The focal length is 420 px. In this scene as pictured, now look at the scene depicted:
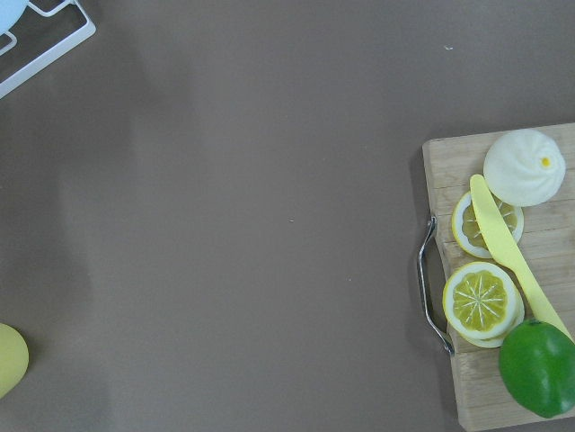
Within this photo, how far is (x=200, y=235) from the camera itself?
1.142 ft

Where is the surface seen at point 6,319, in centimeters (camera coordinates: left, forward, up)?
(23.0, 34.1, -8.2)

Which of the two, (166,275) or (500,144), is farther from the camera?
(166,275)

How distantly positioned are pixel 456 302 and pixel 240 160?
0.675ft

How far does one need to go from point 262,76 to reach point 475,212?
0.207m

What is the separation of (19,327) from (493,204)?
39.6 centimetres

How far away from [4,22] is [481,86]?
1.175ft

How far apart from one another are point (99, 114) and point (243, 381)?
0.826 feet

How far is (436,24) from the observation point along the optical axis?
1.181 ft

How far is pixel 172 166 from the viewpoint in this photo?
13.75 inches

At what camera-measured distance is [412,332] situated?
1.149 feet

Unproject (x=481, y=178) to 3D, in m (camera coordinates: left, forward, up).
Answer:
(-0.154, 0.333, 0.032)

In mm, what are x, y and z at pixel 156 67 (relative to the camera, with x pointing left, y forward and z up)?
(110, 352, 127)

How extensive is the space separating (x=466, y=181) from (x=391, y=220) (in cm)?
6.7

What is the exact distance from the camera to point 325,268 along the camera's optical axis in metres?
0.350

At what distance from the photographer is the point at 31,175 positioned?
0.345 m

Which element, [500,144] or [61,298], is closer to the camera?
[500,144]

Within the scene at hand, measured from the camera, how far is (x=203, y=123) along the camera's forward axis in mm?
351

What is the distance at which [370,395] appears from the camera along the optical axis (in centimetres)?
34.8

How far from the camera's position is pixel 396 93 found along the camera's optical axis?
357 mm
